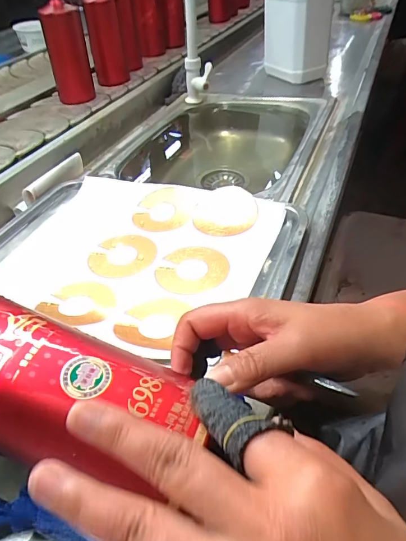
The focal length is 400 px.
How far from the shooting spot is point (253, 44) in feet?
4.476

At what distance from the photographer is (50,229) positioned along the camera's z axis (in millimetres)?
543

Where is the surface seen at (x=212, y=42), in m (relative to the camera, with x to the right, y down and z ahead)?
(0.030, -0.718, 1.273)

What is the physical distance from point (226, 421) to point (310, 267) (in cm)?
28.8

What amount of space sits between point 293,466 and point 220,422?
47 mm

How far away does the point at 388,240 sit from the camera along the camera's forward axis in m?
1.269

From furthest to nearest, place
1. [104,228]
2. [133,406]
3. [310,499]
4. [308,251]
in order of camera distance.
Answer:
[104,228]
[308,251]
[133,406]
[310,499]

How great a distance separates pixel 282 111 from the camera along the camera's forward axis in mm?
871

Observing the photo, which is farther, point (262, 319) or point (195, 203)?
point (195, 203)

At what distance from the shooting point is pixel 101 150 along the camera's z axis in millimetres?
823

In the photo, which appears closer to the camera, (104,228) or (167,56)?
(104,228)

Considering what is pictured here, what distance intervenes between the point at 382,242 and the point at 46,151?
1027 mm

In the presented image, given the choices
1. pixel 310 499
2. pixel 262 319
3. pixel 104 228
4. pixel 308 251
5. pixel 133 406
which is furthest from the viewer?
pixel 104 228

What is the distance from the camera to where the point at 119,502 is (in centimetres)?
15.0

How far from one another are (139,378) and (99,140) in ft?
2.279

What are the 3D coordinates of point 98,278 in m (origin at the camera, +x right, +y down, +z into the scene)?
(-0.122, 0.010, 0.465)

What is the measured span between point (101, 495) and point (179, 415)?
6.1 cm

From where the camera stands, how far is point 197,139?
952mm

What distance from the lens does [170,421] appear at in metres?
0.202

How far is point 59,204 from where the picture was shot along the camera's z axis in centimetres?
58.8

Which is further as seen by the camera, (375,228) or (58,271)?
(375,228)

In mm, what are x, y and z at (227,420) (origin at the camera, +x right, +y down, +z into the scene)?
(11, 70, 188)

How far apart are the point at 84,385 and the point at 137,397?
0.093 feet
